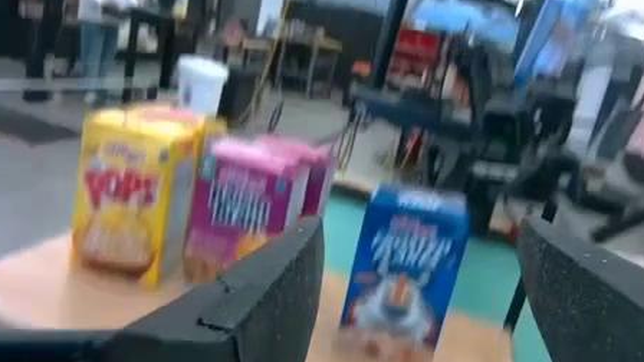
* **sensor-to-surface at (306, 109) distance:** 4.7 m.
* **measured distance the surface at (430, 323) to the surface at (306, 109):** 4.5 m.
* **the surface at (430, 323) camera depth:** 0.3 m.
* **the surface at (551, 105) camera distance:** 0.5 m.
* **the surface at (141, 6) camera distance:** 3.7 m.
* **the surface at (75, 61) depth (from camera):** 3.9 m.
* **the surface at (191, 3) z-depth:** 3.9 m.
